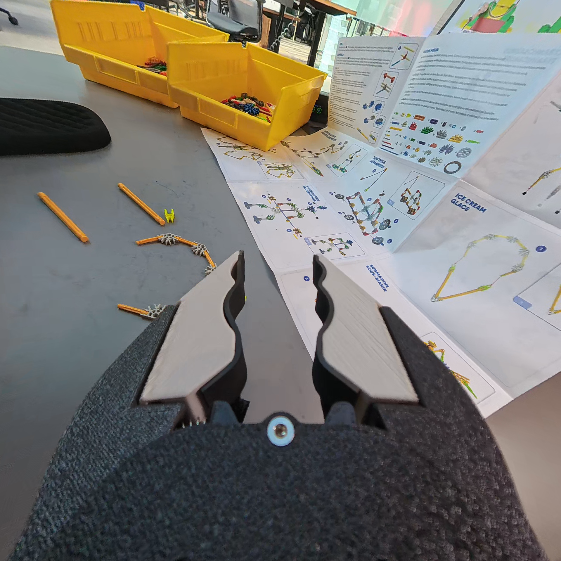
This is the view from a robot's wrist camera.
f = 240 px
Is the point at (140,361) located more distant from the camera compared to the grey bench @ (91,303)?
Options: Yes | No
No
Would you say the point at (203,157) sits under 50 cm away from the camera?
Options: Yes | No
Yes
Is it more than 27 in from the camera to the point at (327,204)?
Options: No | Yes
No
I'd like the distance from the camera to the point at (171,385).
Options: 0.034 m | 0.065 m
0.065 m
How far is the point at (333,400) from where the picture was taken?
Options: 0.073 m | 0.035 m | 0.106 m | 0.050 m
0.073 m
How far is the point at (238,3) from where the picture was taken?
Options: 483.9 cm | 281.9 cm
281.9 cm
